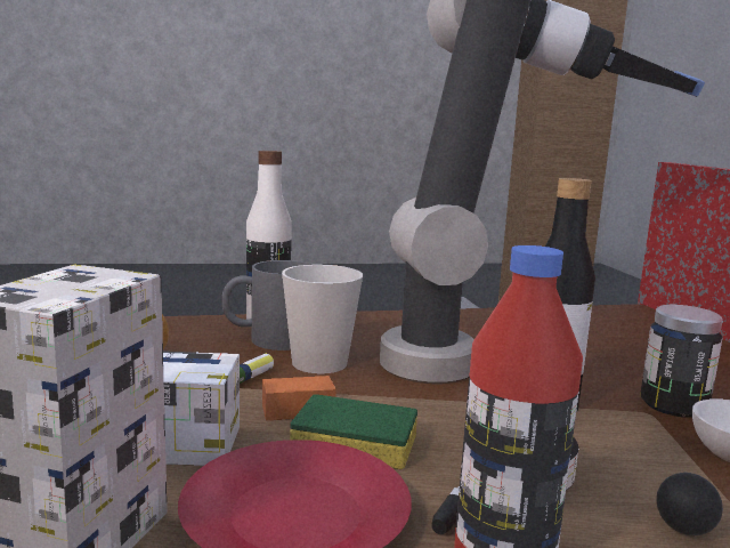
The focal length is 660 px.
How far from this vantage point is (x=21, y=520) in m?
0.37

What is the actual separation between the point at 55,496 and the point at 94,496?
0.03 metres

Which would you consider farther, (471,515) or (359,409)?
(359,409)

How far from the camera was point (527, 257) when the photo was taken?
15.02 inches

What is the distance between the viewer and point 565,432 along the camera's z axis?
392 mm

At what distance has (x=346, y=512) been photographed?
0.47 m

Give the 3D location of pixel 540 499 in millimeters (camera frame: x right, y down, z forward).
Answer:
(105, 135, 395)

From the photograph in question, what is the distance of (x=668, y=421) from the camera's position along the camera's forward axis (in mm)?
654

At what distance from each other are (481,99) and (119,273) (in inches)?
16.36

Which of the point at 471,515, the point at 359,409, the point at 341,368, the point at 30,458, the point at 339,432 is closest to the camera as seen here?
the point at 30,458

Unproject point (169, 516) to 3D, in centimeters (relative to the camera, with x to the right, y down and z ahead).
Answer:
(-13.8, 17.1, 46.4)

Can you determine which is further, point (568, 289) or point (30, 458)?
point (568, 289)

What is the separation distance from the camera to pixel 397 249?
748 millimetres

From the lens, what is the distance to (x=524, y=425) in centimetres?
38.3

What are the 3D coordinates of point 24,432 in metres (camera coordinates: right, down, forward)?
(-0.185, 0.086, 0.357)

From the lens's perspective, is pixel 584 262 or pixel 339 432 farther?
pixel 584 262

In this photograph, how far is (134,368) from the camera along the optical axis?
0.41 metres

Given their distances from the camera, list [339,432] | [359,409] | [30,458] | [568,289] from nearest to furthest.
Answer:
[30,458] < [339,432] < [359,409] < [568,289]

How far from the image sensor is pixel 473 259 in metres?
0.70

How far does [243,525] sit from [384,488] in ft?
0.35

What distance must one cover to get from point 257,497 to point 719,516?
0.33 meters

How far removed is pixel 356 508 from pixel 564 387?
0.610ft

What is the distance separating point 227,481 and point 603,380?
0.46m
